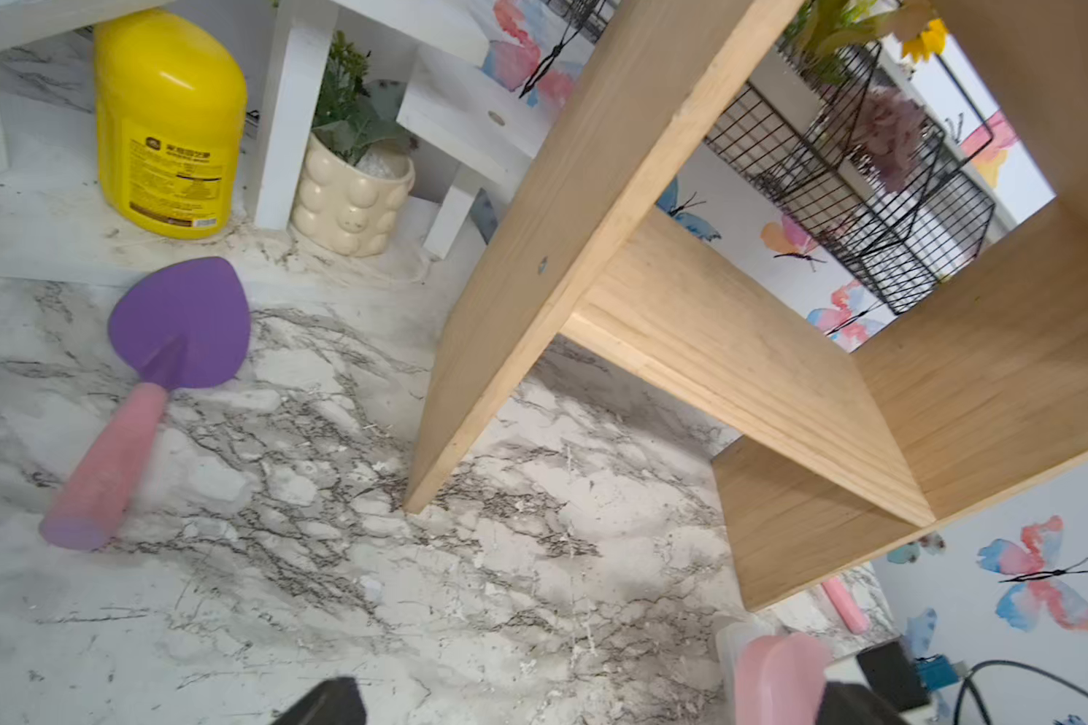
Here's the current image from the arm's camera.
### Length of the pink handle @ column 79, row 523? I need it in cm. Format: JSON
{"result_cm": 10.0}

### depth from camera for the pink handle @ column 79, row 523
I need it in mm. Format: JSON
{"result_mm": 231}

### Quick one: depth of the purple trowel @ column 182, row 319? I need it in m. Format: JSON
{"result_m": 0.330}

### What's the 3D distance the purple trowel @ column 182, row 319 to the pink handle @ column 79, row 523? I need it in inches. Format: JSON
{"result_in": 6.0}

